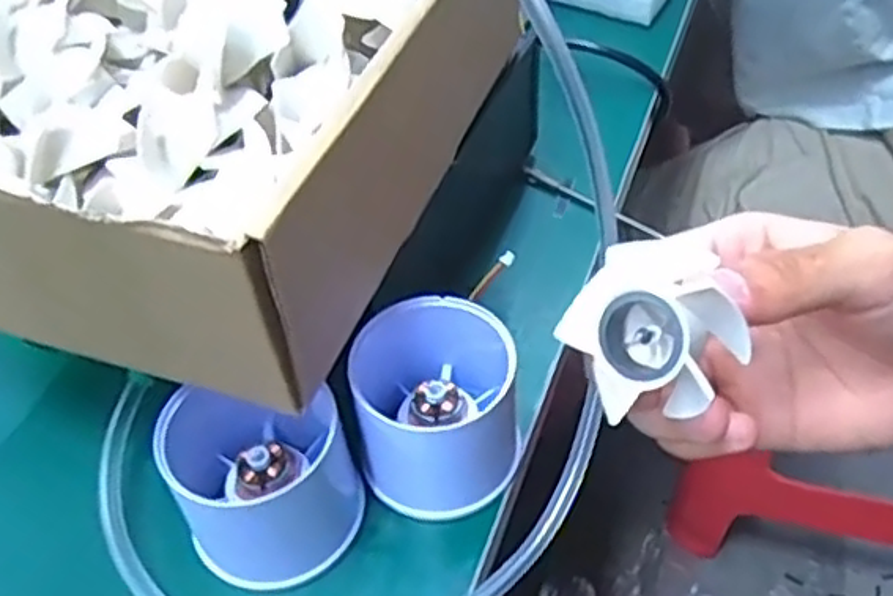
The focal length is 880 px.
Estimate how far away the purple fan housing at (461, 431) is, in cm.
29.4
